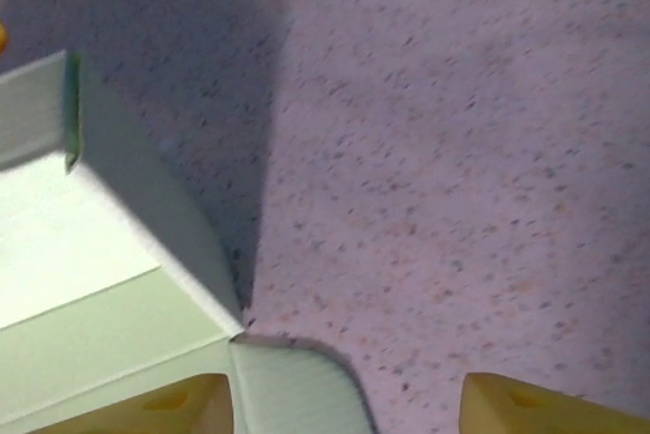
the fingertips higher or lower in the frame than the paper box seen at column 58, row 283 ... lower
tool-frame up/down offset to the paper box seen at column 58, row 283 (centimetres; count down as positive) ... 5
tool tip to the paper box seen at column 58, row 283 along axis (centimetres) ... 10
